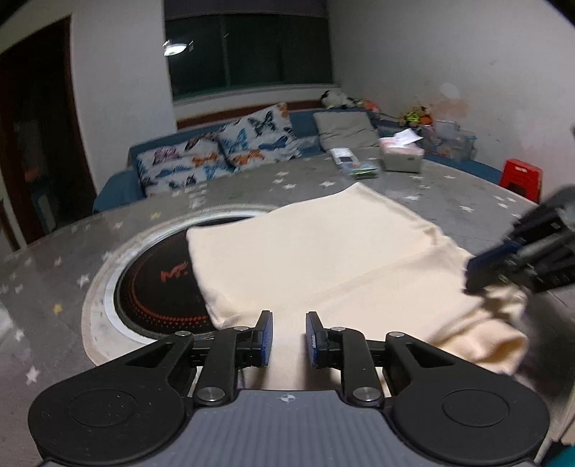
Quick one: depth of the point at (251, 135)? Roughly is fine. 74 in, roughly.
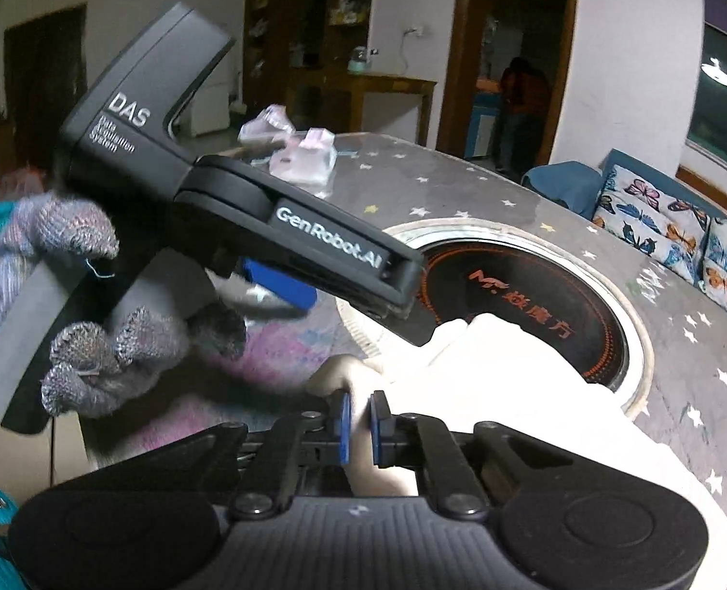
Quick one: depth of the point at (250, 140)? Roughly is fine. 21 in, roughly.
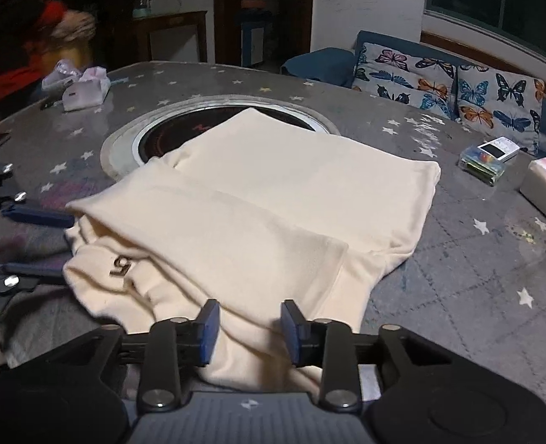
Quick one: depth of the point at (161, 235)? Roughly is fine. 8 in, roughly.
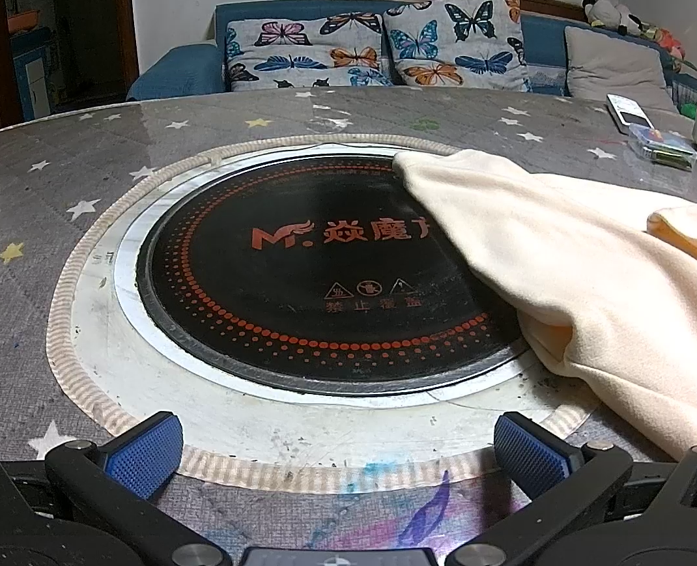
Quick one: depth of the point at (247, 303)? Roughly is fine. 9 in, roughly.
